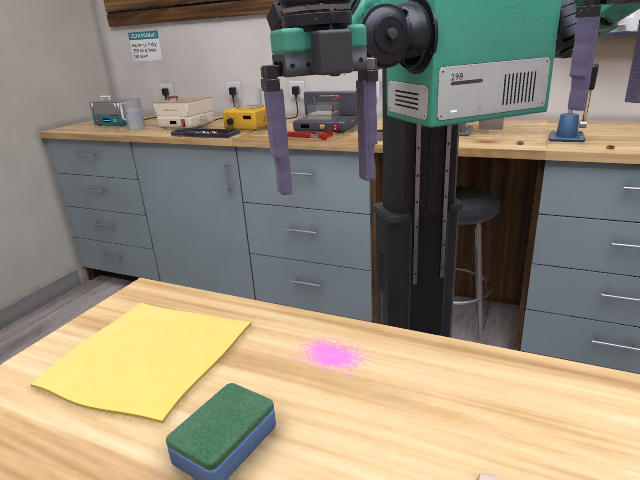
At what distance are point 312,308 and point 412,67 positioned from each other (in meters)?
1.50

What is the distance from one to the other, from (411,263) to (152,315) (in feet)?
2.03

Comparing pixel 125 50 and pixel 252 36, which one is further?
pixel 125 50

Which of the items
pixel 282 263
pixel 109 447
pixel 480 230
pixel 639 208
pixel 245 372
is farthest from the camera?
pixel 282 263

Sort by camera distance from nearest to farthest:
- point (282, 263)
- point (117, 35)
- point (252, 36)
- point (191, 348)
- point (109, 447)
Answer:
point (109, 447)
point (191, 348)
point (282, 263)
point (252, 36)
point (117, 35)

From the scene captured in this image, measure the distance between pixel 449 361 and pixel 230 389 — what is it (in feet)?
0.87

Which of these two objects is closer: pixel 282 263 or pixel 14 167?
pixel 282 263

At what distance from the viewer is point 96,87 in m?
2.72

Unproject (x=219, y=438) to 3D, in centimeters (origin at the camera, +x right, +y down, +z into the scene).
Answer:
(-9.5, 18.7, 44.8)

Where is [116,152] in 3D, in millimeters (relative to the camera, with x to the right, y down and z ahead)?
(-981, -422, 2289)

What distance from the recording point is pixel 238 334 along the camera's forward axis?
651 mm

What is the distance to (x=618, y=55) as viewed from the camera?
1.77m

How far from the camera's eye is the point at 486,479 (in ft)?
1.31

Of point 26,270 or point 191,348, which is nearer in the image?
point 191,348

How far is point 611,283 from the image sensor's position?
158.4 cm

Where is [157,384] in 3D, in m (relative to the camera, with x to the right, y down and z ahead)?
(-0.194, 0.173, 0.567)

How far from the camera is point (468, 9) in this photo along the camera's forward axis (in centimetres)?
74.1

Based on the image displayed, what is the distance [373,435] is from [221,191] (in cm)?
175.6

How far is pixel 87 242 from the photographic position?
8.689 ft

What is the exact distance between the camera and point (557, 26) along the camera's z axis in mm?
810

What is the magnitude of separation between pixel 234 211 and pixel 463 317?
1169mm

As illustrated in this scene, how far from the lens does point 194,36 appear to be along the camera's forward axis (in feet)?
8.10

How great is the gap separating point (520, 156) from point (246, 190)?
110.1 centimetres
